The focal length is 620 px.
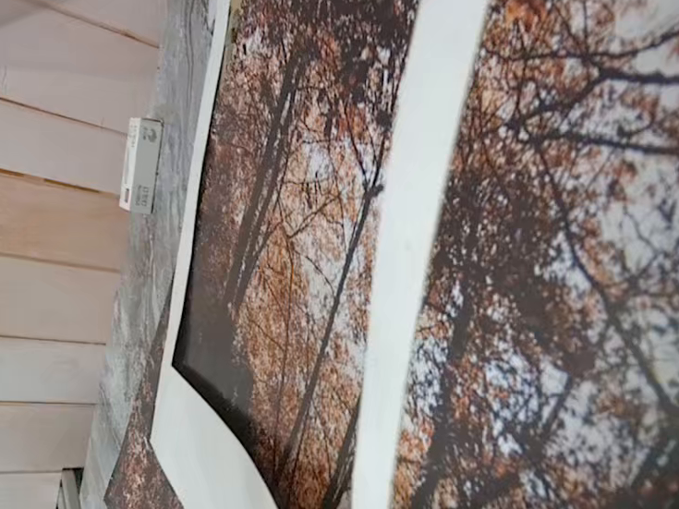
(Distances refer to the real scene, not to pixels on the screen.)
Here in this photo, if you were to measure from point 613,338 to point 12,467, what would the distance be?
63.1 centimetres

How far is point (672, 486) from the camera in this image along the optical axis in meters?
0.101

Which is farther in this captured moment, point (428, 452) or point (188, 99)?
point (188, 99)

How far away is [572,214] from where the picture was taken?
0.129m

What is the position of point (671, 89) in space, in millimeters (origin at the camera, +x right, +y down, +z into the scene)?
(59, -27, 115)

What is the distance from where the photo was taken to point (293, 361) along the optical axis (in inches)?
8.74

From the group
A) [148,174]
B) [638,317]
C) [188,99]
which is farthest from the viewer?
[148,174]

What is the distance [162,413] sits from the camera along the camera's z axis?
1.105 ft

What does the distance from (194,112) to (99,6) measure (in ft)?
0.601

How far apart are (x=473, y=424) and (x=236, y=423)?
142 mm

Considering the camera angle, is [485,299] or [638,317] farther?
[485,299]

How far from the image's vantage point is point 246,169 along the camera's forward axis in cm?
28.3

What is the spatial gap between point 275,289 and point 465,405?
0.370 feet

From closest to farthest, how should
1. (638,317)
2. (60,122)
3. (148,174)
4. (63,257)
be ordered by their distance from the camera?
(638,317) → (148,174) → (60,122) → (63,257)

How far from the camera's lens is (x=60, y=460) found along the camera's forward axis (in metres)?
0.610

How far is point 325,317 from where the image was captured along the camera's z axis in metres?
0.207

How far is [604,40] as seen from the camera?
0.130m

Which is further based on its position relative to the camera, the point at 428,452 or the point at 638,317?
the point at 428,452

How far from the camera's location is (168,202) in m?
0.392

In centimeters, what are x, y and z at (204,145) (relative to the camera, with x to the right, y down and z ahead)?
(-7.1, -5.1, 33.7)

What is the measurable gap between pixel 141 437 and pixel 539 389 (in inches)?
11.50

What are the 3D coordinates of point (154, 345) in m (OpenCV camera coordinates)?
(-0.110, 0.052, 0.367)

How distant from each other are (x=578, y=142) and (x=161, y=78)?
35.9cm
